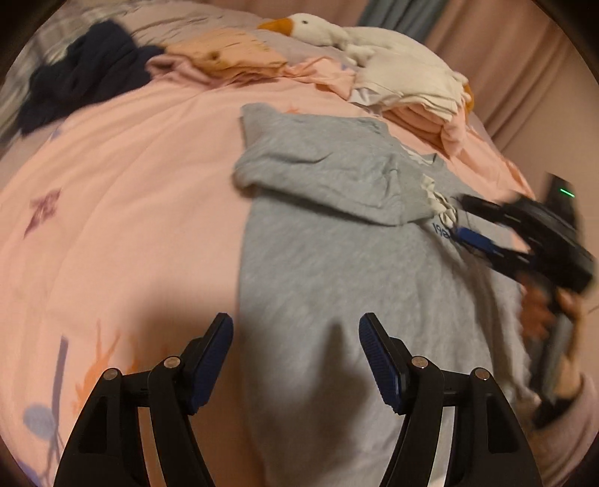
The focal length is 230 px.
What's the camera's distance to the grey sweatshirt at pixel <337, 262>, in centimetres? 17.2 cm
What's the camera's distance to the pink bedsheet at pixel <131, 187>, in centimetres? 15.0 cm
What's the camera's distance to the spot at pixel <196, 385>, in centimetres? 6.5 cm
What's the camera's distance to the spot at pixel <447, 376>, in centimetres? 6.6 cm
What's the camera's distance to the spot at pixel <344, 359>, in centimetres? 13.3 cm
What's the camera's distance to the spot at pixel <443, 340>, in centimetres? 16.6 cm
